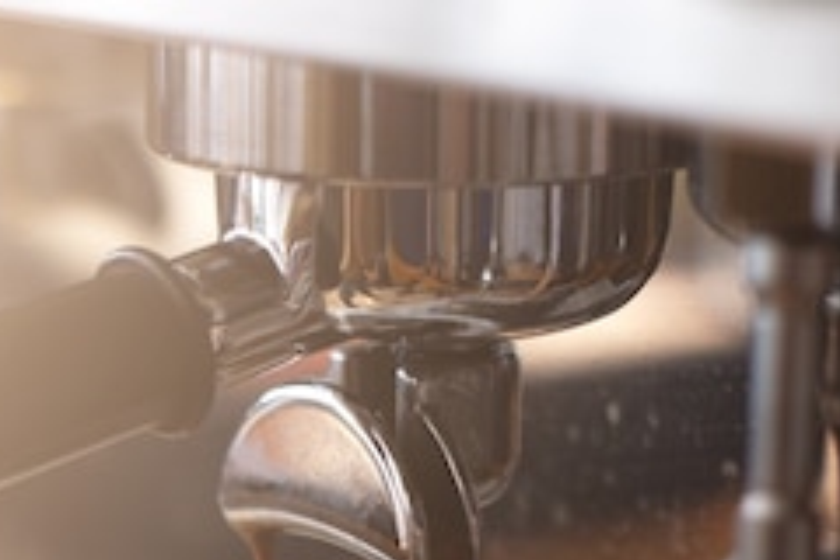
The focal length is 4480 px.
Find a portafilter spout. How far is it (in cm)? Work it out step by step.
Position in the image: (383, 456)
Endpoints: (218, 495), (516, 432)
Apparent span = √((516 - 218)² + (495 - 432)²) = 305 px
Physical span ≈ 4.6 cm
Depth = focal length · physical span / apparent span = 4480 · 4.6 / 305 = 67.6 cm
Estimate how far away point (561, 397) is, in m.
0.822
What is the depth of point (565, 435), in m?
0.822
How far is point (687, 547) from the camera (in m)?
0.791
